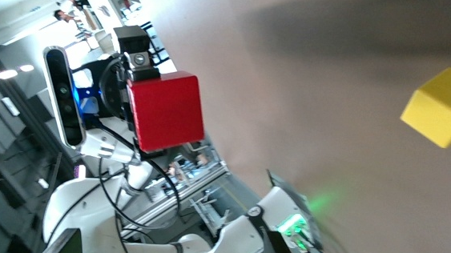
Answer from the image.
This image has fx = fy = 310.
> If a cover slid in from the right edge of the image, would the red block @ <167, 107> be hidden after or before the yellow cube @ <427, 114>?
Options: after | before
after
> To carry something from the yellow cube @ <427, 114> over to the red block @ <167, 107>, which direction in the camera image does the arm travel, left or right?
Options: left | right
left
